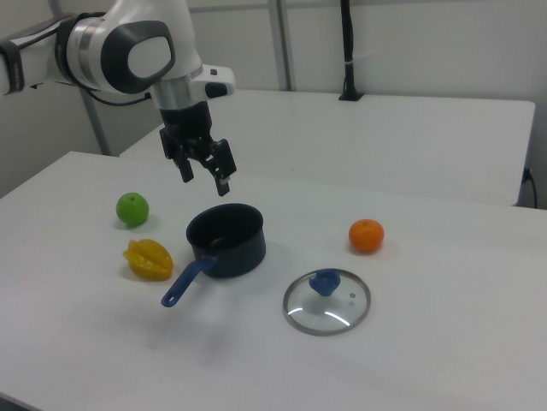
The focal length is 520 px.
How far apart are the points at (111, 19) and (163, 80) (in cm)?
11.2
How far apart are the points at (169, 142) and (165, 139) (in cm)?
1.0
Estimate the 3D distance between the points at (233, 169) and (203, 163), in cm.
5.0
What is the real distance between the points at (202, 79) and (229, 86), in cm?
4.1
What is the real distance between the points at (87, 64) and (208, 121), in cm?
21.5
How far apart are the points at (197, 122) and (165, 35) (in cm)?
15.1
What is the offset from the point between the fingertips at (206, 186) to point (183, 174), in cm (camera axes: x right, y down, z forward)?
-4.2, -2.2, 0.9
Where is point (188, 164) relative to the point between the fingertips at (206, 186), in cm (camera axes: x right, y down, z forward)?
-3.4, -3.9, 1.2
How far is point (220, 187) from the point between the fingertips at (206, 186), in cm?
5.3
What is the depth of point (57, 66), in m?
0.709
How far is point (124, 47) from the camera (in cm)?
65.2
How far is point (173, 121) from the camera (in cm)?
79.9
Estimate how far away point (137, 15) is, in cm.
67.5
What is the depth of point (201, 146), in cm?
83.3
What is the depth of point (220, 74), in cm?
78.8
